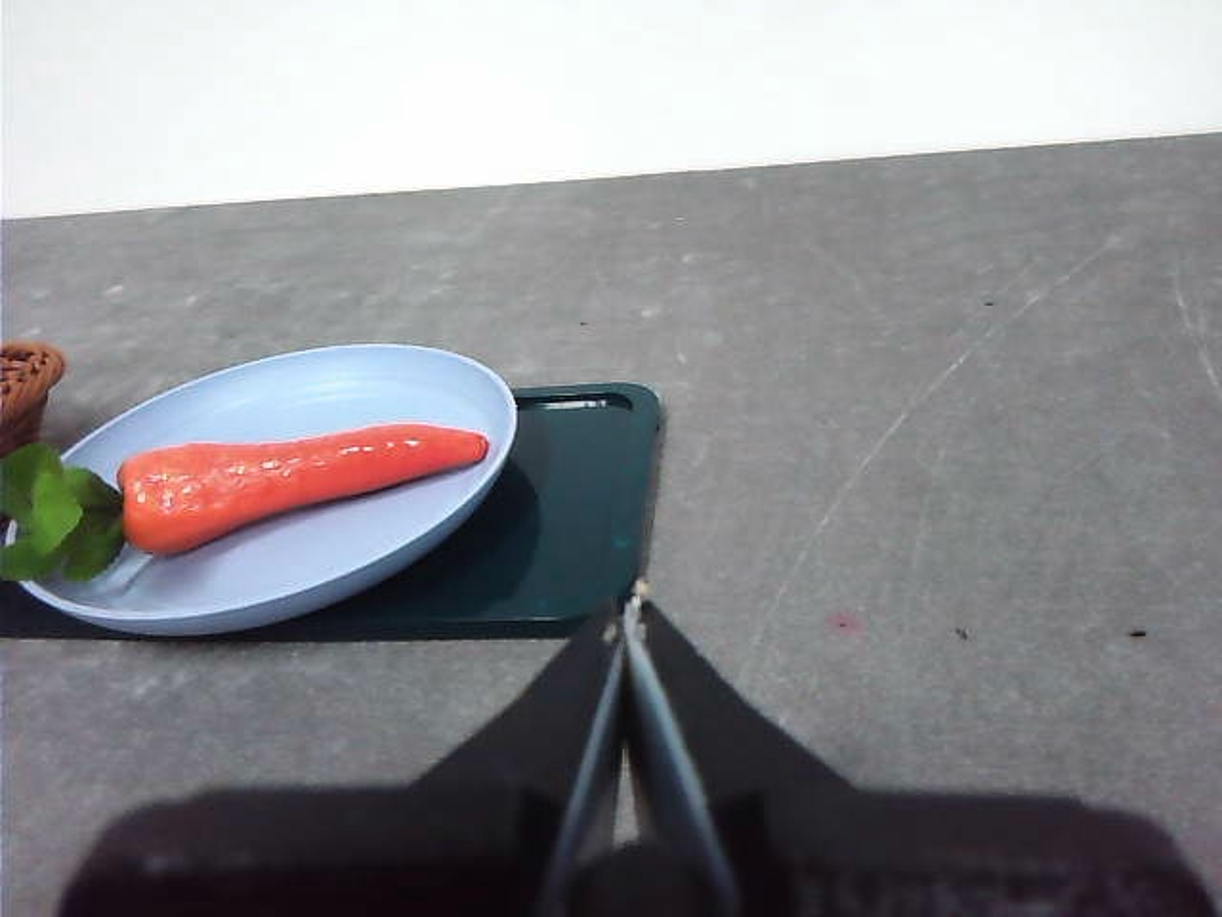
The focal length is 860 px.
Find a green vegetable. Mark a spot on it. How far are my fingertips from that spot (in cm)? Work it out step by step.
Where the fingertips would meet: at (633, 662), depth ≈ 12.3 cm
Green vegetable: at (65, 511), depth ≈ 28.4 cm
Forward = object depth − fingertip depth = 28.4 − 12.3 = 16.1 cm
Right of the fingertips ≈ -18.5 cm
Down from the fingertips ≈ -1.2 cm
Total distance = √(forward² + right² + down²) = √(16.1² + (-18.5)² + (-1.2)²) = 24.6 cm
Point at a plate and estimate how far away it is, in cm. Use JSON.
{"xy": [298, 562], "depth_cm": 33.1}
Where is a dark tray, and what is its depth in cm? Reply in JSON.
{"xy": [548, 549], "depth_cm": 32.8}
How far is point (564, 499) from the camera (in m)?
0.35
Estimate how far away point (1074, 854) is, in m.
0.05
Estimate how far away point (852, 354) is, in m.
0.44
